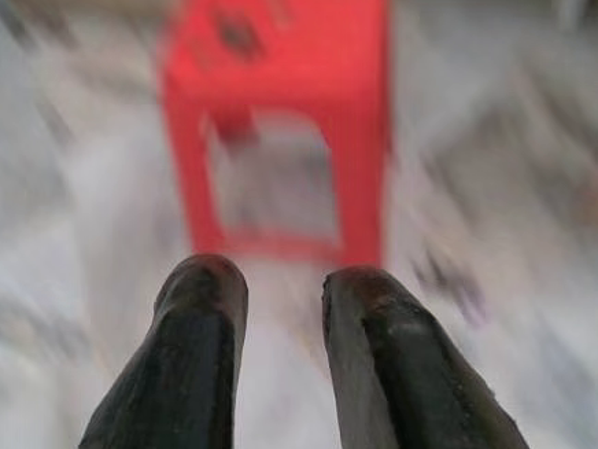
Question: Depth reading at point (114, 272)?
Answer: Its depth is about 38 inches.

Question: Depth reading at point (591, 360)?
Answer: Its depth is about 34 inches.

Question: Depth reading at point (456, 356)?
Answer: Its depth is about 3 inches.

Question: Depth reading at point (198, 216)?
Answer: Its depth is about 33 inches.

